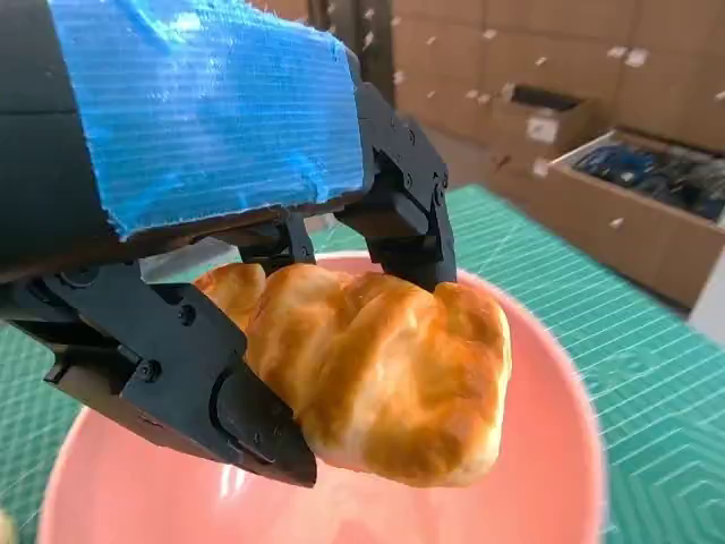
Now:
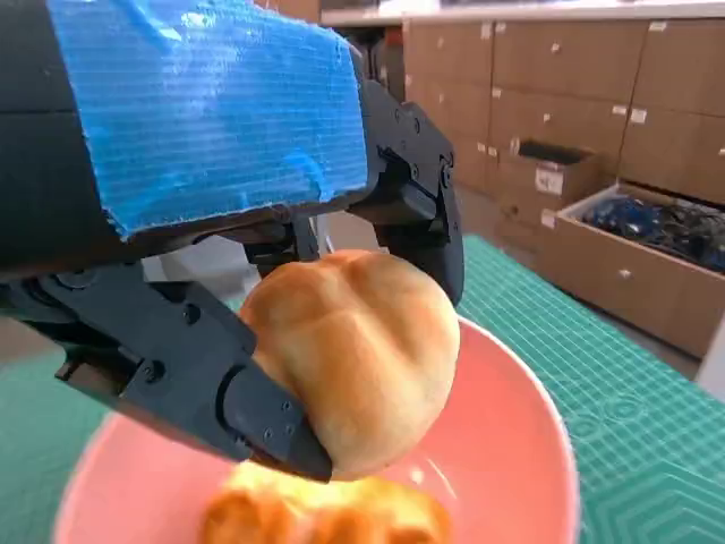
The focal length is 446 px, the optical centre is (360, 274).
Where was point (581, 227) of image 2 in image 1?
[574, 176]
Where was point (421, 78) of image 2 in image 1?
[410, 18]
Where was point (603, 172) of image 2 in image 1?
[597, 119]
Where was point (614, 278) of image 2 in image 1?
[606, 227]
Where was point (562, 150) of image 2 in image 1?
[556, 95]
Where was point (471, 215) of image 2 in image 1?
[463, 166]
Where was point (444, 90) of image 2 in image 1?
[434, 32]
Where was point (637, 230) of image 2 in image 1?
[629, 179]
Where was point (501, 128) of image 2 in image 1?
[493, 73]
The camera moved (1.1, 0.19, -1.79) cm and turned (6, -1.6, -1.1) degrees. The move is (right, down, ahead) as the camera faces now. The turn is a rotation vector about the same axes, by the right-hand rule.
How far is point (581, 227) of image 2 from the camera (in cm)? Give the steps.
In image 1: (574, 176)
Lens distortion: small
Without the rotation = (574, 176) rotated by (-6, 1.6, 1.1) degrees = (587, 227)
Parallax in x = 587 − 581 = 6 px, too small to triangulate
Estimated depth ≈ 155.6 cm
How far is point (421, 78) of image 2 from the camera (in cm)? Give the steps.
In image 1: (410, 18)
Lens distortion: small
Without the rotation = (410, 18) rotated by (-6, 1.6, 1.1) degrees = (424, 77)
Parallax in x = 424 − 421 = 3 px, too small to triangulate
Estimated depth ≈ 253.9 cm
